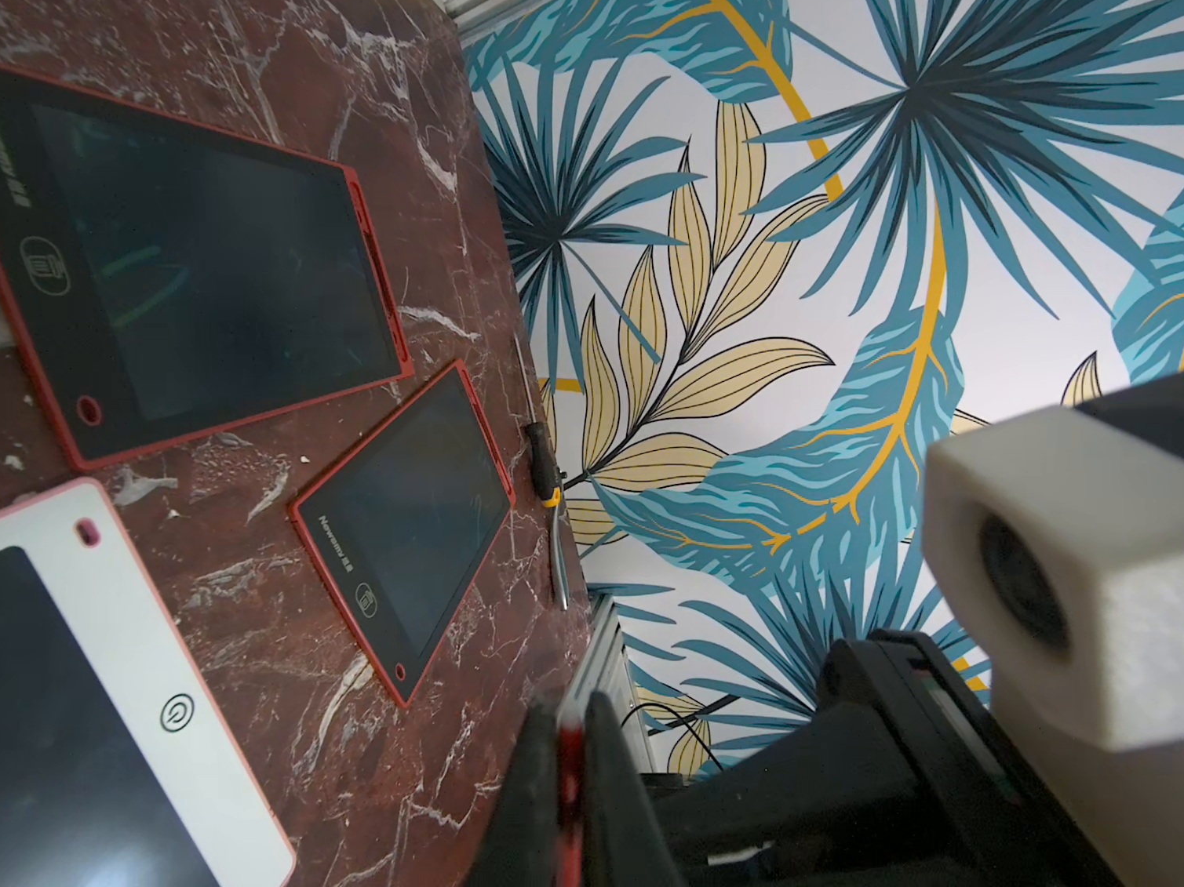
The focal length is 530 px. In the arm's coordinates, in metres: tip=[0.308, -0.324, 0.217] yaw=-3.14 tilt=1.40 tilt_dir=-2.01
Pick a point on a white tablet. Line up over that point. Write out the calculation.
White tablet: pixel (28, 751)
Where the gripper would land: (568, 713)
Error right in the image ~ 0.017 m (measured parallel to the ground, though from here the point appears left of the landing spot)
Error up in the image ~ 0.002 m
Image right, in the arm's axes = (cos(yaw), sin(yaw)) = (cos(-3.14), sin(-3.14)) = (-1.000, -0.002)
Image up, in the arm's axes = (-sin(yaw), cos(yaw)) = (0.002, -1.000)
Move = error right * image right + error up * image up = 0.017 * (-1.000, -0.002) + 0.002 * (0.002, -1.000) = (-0.017, -0.002) m
Target = tip + move = (0.308, -0.324) + (-0.017, -0.002) = (0.291, -0.326) m
Distance to move = sqrt((-0.017)**2 + (-0.002)**2) = 0.017 m
Lined up before moving (within 0.02 m)? 0.017 < 0.02, so yes
